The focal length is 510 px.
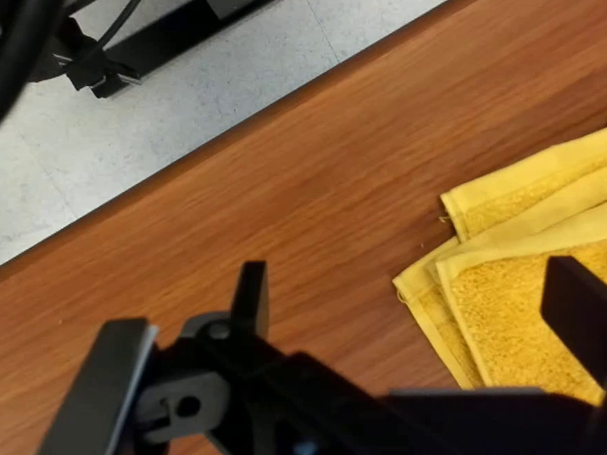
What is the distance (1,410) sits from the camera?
0.30 metres

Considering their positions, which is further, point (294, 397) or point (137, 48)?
point (137, 48)

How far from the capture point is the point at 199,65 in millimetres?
1048

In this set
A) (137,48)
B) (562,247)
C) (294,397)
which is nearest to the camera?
(294,397)

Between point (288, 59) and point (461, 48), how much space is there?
831mm

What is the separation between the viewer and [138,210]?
0.28 metres

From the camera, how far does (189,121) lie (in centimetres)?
107.2

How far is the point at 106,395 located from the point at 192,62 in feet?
3.41

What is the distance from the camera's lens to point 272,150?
275mm

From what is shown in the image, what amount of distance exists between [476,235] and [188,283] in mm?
164

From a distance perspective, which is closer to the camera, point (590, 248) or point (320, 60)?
point (590, 248)

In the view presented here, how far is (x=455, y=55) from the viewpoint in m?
0.27

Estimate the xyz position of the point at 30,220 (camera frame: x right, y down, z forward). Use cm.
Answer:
(-58.1, -1.6, 110.7)

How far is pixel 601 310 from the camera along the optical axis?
0.13m

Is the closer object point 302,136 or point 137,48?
point 302,136

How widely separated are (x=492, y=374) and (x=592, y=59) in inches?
7.27

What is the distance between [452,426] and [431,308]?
21.3 cm

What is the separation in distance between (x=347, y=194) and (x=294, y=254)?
0.148 ft

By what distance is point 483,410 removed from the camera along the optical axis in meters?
0.09

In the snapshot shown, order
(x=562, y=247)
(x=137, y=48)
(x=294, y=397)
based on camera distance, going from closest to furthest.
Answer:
(x=294, y=397) → (x=562, y=247) → (x=137, y=48)

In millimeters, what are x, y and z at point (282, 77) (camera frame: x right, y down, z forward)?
(-43, -313, 1057)

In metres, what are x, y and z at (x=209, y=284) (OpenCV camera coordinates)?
(-0.053, 0.032, 0.291)

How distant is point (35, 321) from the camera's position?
289 mm
